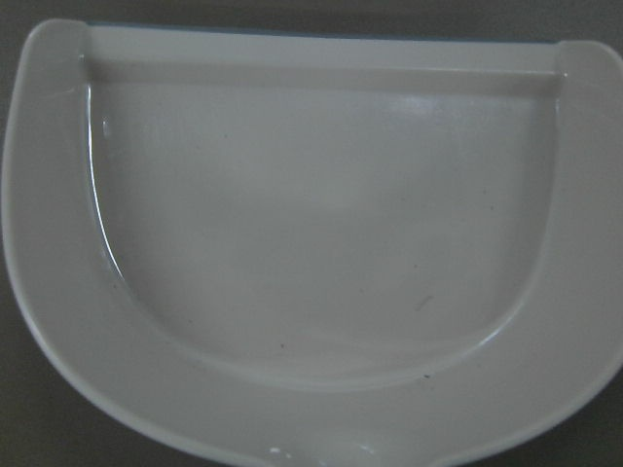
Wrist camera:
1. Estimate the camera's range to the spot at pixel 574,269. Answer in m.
Its depth is about 0.207m.
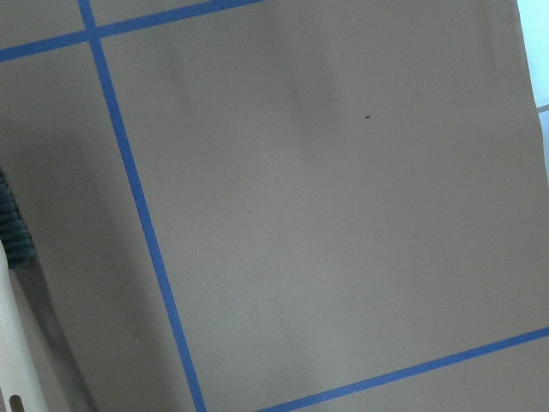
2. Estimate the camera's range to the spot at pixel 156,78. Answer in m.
Its depth is about 0.364m.
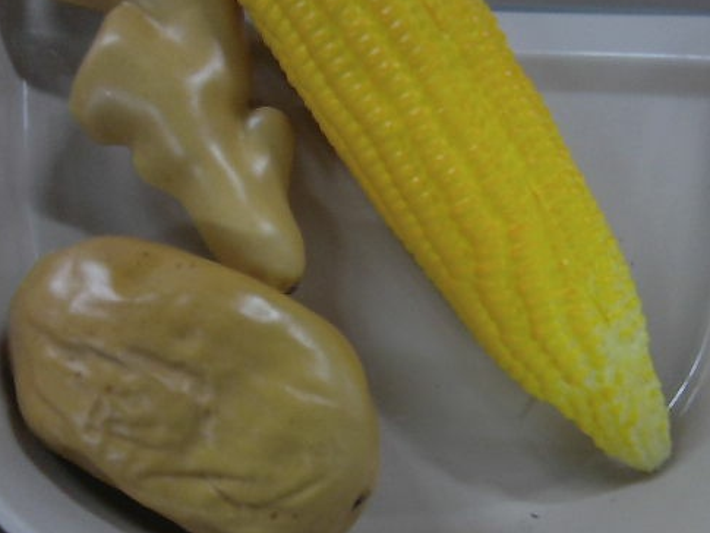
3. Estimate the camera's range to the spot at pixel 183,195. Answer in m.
Its depth is about 0.174m.
